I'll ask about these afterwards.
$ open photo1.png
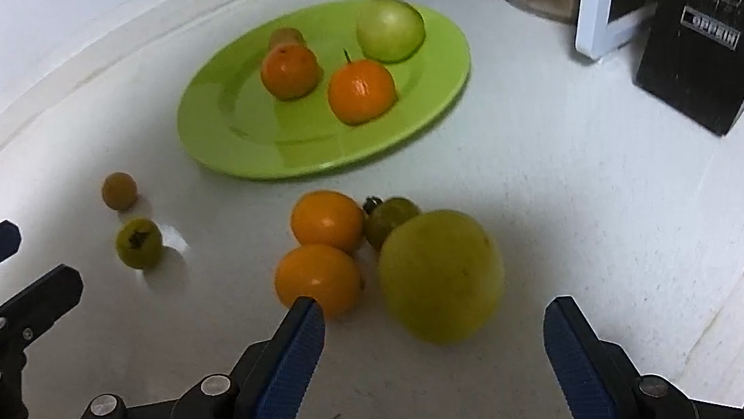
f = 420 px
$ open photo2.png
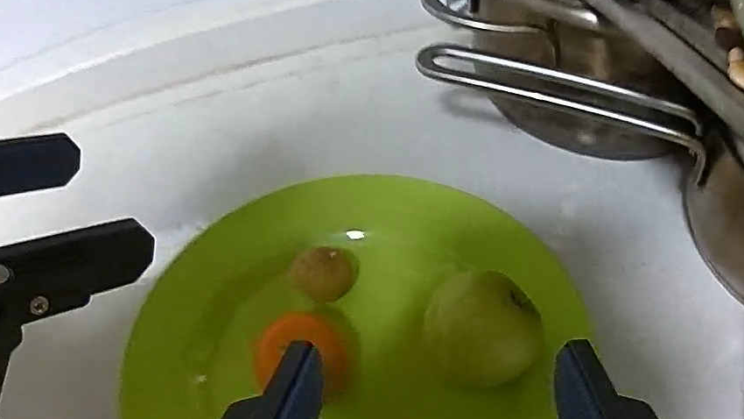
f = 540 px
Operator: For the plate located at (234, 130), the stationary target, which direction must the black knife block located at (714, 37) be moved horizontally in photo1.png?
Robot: left
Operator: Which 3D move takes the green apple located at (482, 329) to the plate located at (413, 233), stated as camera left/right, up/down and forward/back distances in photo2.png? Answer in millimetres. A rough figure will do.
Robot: left by 30mm, up by 34mm and forward by 78mm
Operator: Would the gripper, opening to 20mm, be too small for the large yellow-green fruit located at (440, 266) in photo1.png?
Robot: yes
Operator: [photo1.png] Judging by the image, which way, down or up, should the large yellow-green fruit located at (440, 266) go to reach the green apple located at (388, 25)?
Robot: up
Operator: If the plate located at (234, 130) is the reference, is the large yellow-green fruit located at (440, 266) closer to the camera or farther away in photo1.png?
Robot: closer
